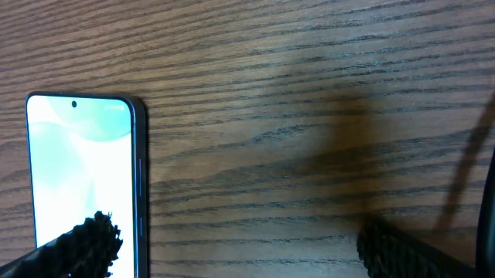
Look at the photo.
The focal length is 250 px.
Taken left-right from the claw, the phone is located 79 mm to the left.
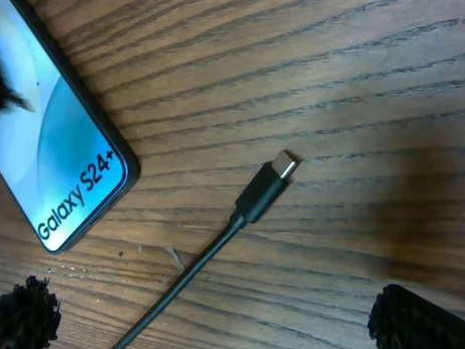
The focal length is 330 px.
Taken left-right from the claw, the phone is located 76 mm to the left.
